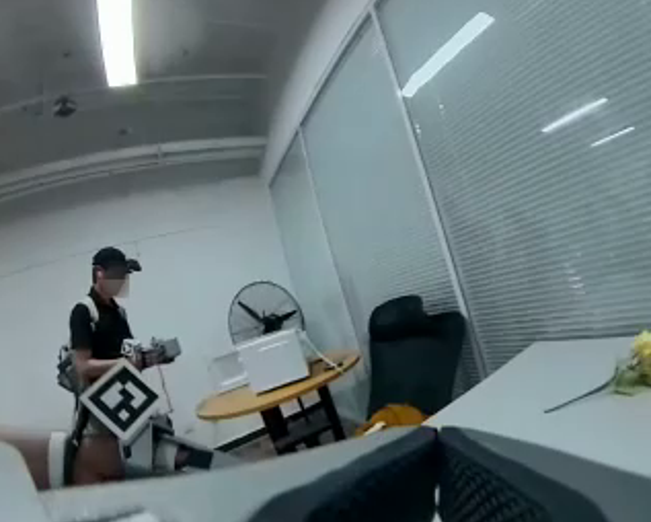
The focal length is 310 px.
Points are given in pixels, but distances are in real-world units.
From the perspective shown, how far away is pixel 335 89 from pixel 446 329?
5.062ft

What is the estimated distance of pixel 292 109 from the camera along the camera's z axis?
8.018 feet

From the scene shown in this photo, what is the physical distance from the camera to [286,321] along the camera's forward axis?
9.687 feet

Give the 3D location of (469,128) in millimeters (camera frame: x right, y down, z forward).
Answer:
(482, -487, 977)

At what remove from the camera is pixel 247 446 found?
9.457 ft

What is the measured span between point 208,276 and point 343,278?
5.430ft

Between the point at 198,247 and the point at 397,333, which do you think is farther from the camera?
the point at 198,247

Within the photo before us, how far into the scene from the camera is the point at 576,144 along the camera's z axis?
63.4cm

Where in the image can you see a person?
(109,346)

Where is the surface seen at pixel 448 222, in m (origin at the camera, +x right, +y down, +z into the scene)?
(0.479, -0.157, 1.159)

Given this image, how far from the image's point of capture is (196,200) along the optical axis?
3.33m

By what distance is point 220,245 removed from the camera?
129.16 inches

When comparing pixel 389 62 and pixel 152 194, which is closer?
pixel 389 62

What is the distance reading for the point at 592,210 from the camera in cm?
62.3

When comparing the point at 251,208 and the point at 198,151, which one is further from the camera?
the point at 251,208

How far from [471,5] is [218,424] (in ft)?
11.68

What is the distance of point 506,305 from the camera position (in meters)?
0.96

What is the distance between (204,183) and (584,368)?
3.60 metres
